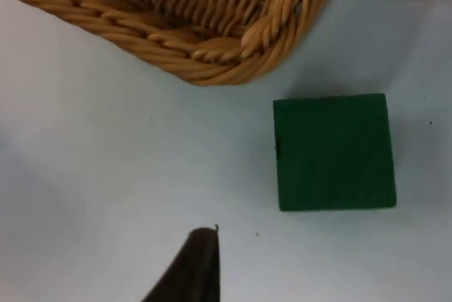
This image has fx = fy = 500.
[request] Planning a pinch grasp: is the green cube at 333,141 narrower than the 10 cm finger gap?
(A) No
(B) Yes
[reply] B
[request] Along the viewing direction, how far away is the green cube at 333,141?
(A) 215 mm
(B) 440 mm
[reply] A
